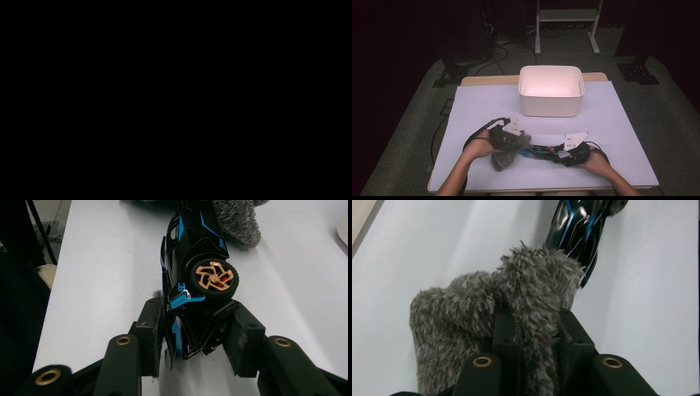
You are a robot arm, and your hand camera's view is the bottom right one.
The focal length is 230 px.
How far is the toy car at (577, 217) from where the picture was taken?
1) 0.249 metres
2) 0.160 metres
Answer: 2)
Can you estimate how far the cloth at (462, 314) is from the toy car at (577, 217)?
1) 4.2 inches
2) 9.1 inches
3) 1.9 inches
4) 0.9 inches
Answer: 1)
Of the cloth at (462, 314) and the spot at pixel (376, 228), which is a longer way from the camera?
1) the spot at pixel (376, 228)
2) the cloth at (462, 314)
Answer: 1)
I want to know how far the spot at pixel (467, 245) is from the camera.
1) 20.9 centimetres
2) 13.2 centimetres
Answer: 1)
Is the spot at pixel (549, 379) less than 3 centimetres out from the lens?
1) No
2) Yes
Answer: 1)
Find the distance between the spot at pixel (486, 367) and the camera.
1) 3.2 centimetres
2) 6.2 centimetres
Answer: 2)
